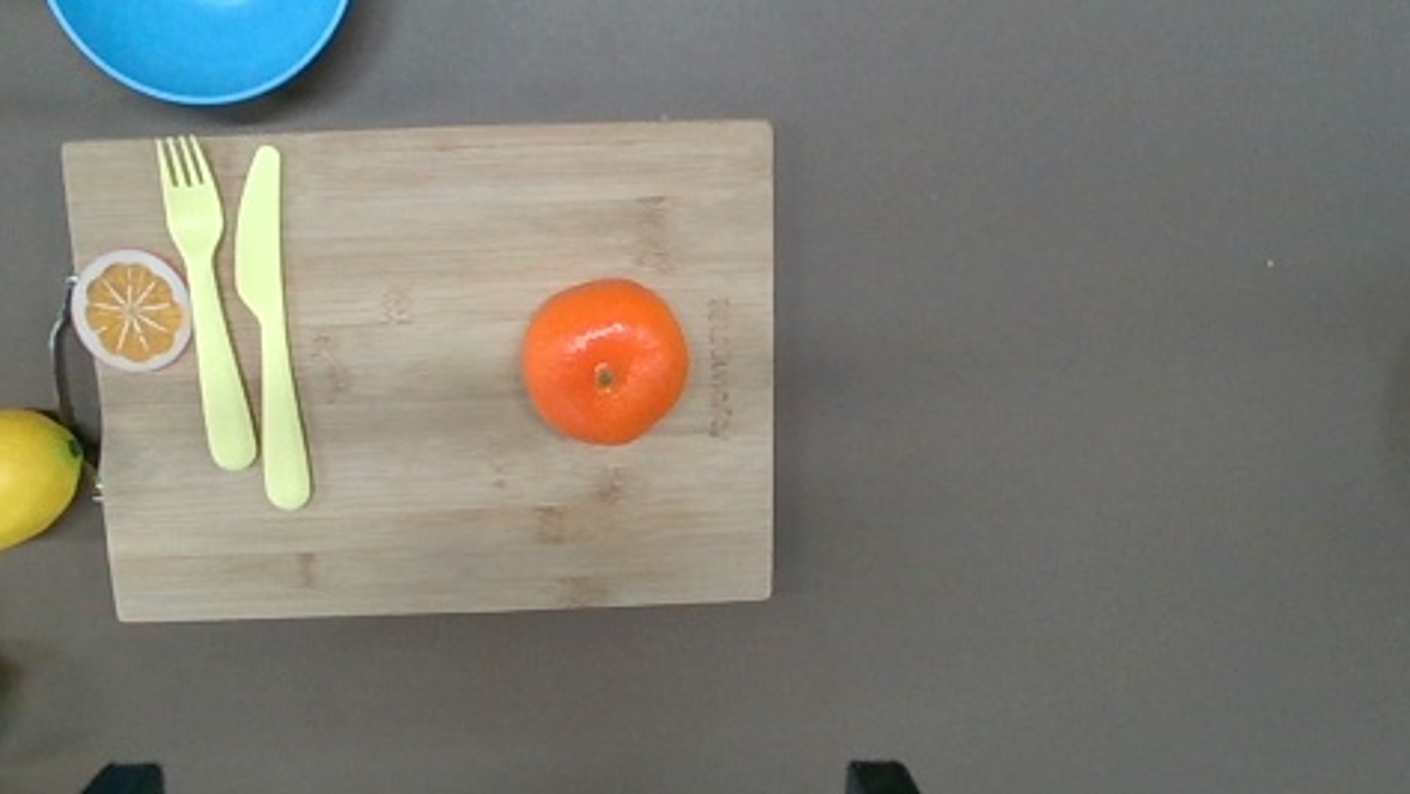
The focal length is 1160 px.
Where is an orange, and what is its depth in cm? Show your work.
Pixel: (608, 355)
Edge pixels: (527, 389), (682, 337)
Apparent size = √((682 - 527)² + (389 - 337)²) = 163 px
Physical size ≈ 7.2 cm
Depth = focal length · physical size / apparent size = 1160 · 7.2 / 163 = 51.2 cm
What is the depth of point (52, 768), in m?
0.597
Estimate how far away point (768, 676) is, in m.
0.602
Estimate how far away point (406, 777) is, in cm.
60.5
